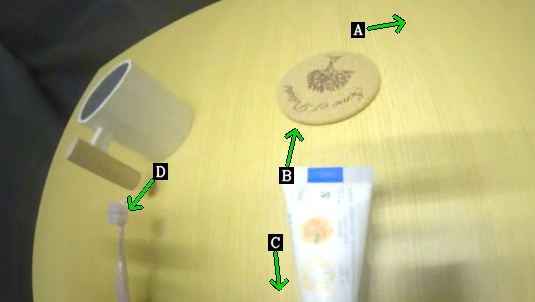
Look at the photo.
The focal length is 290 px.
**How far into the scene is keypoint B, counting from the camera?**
219mm

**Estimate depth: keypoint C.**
159mm

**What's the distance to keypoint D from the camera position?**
276mm

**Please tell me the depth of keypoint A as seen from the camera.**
242mm

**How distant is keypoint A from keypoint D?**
360mm

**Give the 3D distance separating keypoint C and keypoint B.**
133mm

